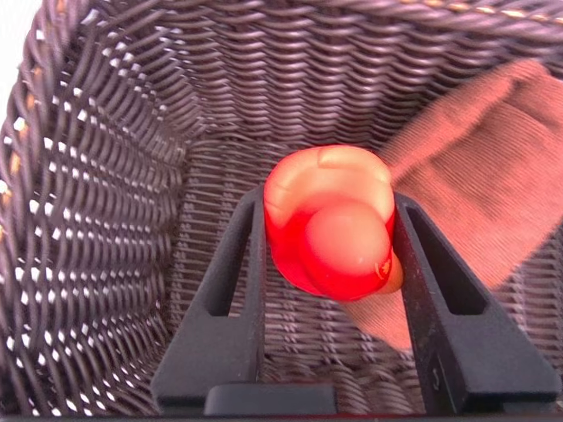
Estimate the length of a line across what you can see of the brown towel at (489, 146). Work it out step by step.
Real size ≈ 7.6 cm
Edges: (443, 96), (560, 221)
Size in the image = √((560 - 443)² + (221 - 96)²) = 171 px
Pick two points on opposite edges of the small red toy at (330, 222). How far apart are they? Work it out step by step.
Real size ≈ 4.2 cm
Edges: (322, 146), (339, 300)
Size in the image = √((339 - 322)² + (300 - 146)²) = 155 px
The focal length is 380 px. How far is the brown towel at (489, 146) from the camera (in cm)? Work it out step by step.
Distance = focal length × real size / size in the image = 380 × 7.6 / 171 = 16.9 cm
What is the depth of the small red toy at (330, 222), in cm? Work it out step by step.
Distance = focal length × real size / size in the image = 380 × 4.2 / 155 = 10.3 cm
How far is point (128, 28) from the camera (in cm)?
15.7
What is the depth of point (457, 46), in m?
0.153
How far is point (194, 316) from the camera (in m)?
0.075
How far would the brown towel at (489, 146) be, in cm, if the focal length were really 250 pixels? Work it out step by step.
Distance = focal length × real size / size in the image = 250 × 7.6 / 171 = 11.1 cm
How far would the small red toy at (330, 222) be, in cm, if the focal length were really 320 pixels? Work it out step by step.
Distance = focal length × real size / size in the image = 320 × 4.2 / 155 = 8.7 cm
